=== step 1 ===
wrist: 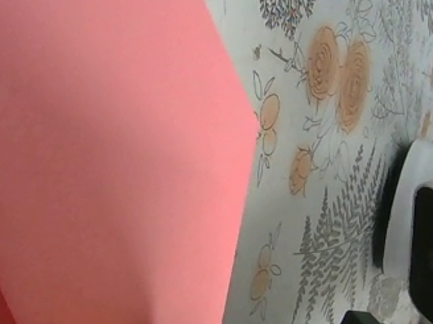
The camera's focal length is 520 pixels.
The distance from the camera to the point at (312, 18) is 18.0 cm.
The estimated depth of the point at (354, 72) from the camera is 22.8 cm.
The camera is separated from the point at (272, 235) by 18.6 cm.
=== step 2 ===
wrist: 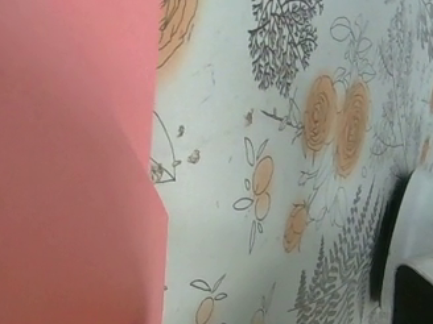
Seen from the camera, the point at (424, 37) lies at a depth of 30.5 cm.
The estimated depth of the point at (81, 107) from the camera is 7.4 cm.
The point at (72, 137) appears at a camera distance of 7.3 cm.
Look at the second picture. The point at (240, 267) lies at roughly 15.3 cm from the camera.
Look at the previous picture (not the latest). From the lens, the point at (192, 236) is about 9.8 cm away.
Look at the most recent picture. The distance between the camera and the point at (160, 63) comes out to 10.2 cm.
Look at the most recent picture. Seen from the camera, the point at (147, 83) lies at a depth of 9.1 cm.
